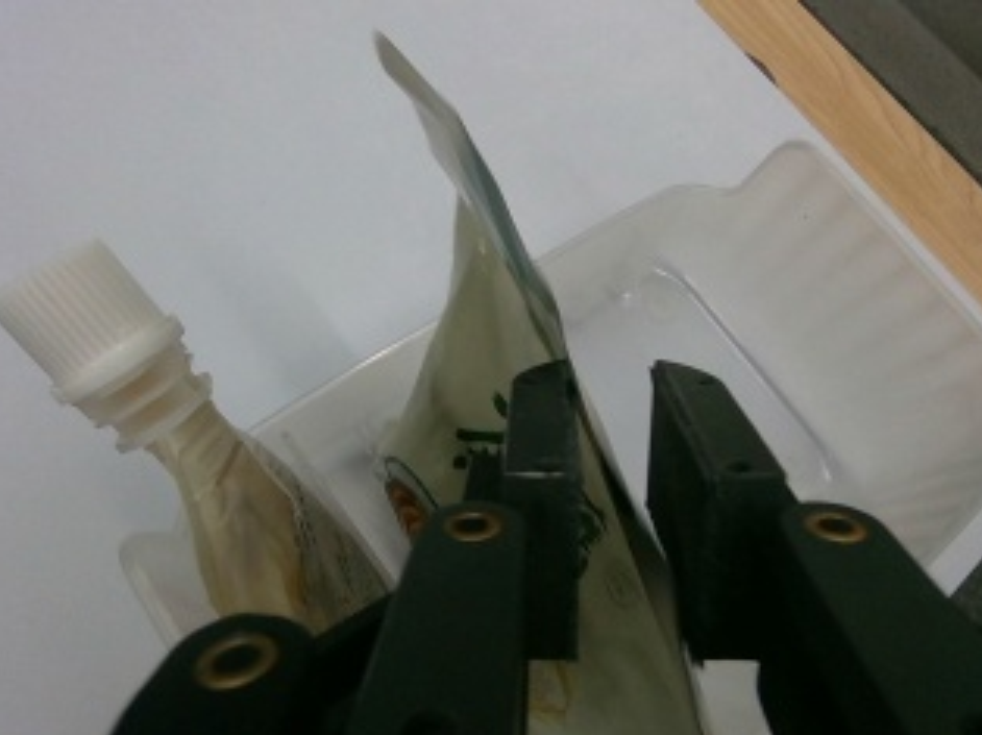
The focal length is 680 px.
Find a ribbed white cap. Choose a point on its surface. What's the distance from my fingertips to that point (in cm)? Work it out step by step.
Where the fingertips would meet: pixel (606, 414), depth ≈ 11.2 cm
Ribbed white cap: pixel (76, 311), depth ≈ 9.0 cm
Forward = object depth - fingertip depth = 9.0 - 11.2 = -2.2 cm
Right of the fingertips ≈ -7.2 cm
Down from the fingertips ≈ -1.5 cm
Total distance = √(forward² + right² + down²) = √((-2.2)² + (-7.2)² + (-1.5)²) = 7.7 cm
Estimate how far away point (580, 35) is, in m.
0.348
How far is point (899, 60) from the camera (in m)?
1.305
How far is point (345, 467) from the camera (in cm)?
24.9
